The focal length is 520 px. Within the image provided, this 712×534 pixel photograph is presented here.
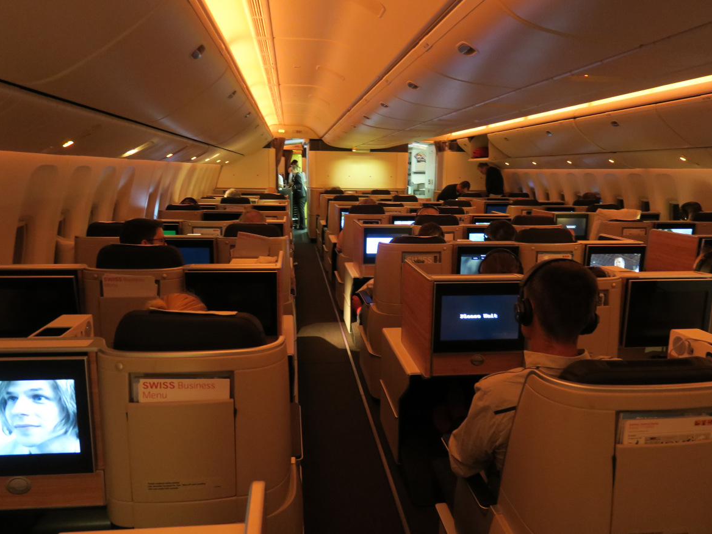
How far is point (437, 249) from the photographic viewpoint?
4839 millimetres

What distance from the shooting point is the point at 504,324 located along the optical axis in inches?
141

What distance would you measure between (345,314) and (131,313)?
17.7 ft

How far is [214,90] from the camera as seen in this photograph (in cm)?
661

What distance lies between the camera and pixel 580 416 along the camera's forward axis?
161cm

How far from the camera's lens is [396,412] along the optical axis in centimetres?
387

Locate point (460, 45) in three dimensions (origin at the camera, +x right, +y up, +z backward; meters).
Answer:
(0.89, 1.89, -4.47)

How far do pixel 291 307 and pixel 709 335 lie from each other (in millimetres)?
3780

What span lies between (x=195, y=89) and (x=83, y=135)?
130 centimetres

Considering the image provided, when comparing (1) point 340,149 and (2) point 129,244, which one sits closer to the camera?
(2) point 129,244

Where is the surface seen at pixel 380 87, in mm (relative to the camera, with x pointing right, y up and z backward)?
(369, 2700, -7904)

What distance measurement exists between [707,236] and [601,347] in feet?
10.5

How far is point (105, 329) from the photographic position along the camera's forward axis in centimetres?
373

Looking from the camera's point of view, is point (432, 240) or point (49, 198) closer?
point (432, 240)

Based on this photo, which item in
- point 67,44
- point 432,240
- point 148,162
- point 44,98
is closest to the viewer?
point 67,44

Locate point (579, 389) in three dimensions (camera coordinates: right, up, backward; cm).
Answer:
(69, -38, -161)

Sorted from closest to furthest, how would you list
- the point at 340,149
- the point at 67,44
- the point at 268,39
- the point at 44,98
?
the point at 67,44
the point at 44,98
the point at 268,39
the point at 340,149

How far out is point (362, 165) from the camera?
21155 millimetres

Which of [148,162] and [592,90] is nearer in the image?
[592,90]

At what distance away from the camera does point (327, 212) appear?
13959mm

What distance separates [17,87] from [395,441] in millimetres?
3475

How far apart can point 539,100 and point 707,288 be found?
4.27 meters

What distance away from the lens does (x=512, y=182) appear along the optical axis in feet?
67.6
